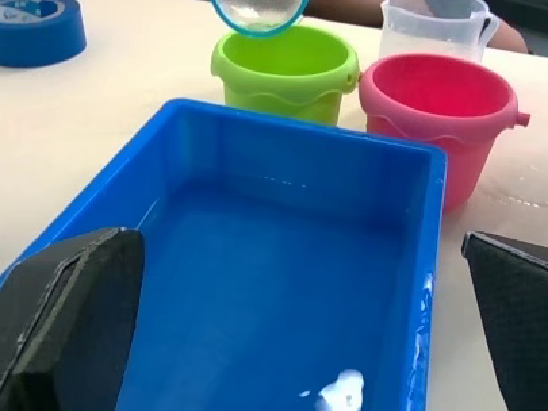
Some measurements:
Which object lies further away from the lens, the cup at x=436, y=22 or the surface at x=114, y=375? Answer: The cup at x=436, y=22 is the more distant one.
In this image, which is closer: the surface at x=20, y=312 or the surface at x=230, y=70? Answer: The surface at x=20, y=312 is nearer the lens.
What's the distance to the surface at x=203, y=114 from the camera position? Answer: About 35.5cm.
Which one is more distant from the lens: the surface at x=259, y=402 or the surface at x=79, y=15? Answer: The surface at x=79, y=15 is deeper.
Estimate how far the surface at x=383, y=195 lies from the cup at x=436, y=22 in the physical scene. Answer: The distance is about 18.7cm.
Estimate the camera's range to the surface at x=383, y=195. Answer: 35.6cm.
